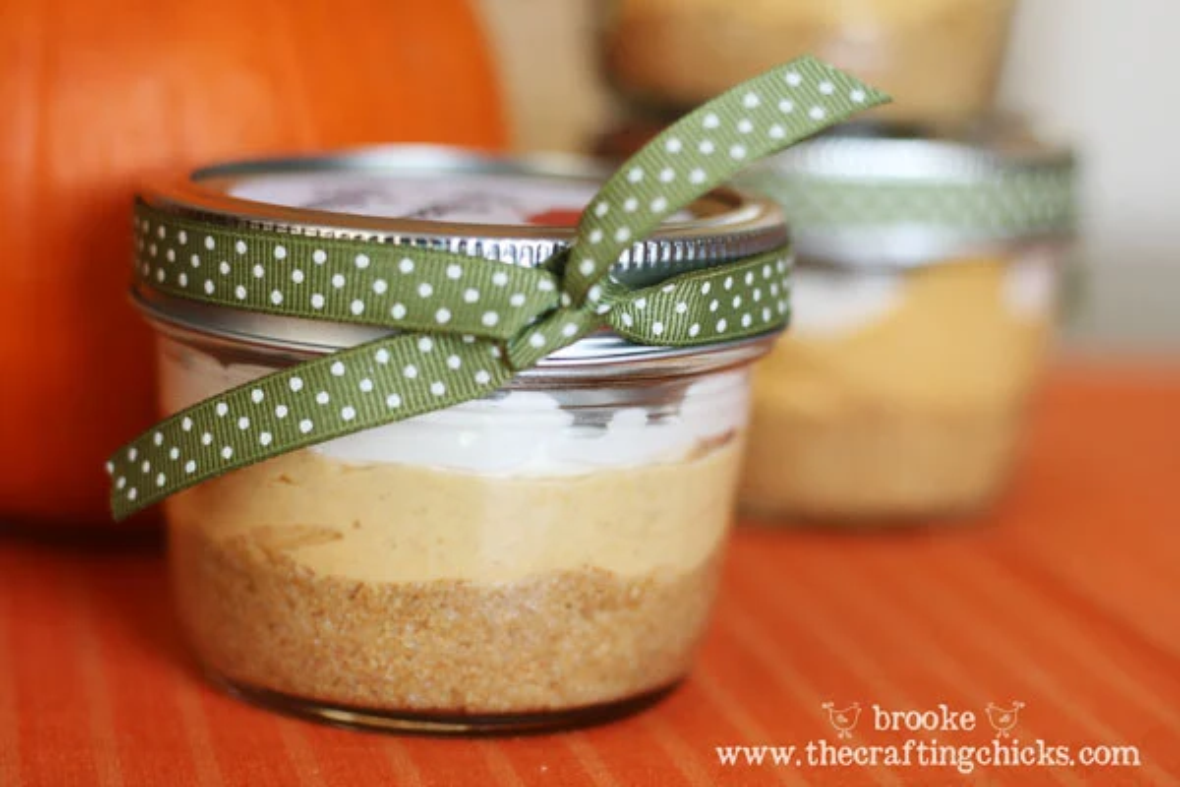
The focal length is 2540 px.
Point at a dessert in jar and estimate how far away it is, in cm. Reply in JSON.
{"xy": [461, 412], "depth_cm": 28.2}
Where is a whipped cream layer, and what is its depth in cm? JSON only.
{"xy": [502, 423], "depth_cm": 28.3}
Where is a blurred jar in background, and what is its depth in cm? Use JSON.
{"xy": [907, 323], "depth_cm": 37.8}
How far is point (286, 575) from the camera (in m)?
0.292
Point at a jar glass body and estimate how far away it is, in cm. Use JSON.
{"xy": [461, 547], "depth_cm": 28.7}
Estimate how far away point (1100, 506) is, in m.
0.412
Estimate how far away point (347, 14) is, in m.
0.357
